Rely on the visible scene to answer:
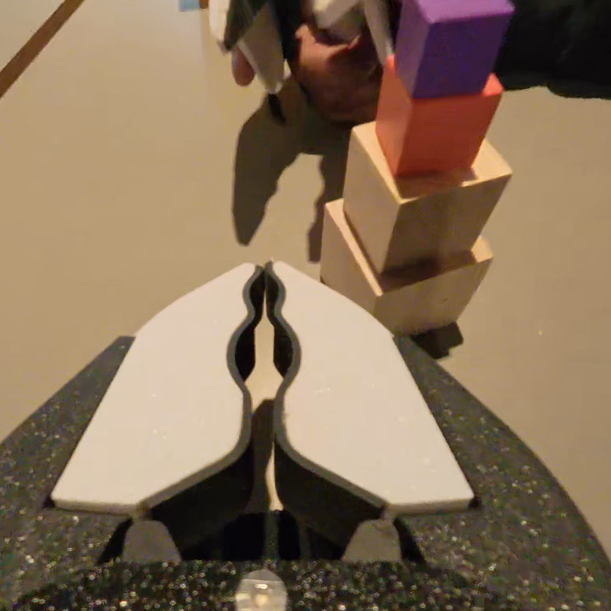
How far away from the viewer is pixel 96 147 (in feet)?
0.919

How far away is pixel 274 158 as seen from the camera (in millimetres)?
276

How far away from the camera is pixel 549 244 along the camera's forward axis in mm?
242

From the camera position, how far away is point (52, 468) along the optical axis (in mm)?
65

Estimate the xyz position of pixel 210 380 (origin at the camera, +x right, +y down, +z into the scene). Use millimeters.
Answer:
(-20, 15, 84)

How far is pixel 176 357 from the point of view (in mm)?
89

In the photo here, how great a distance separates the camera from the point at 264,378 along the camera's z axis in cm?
19.8

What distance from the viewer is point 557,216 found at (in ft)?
0.829

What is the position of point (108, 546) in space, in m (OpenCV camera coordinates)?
(-0.027, 0.033, 0.056)

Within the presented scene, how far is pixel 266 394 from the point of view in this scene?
7.66 inches

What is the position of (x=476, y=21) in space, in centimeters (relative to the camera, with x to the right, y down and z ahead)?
(3.8, -6.6, 10.5)

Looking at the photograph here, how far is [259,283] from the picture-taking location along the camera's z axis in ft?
0.389
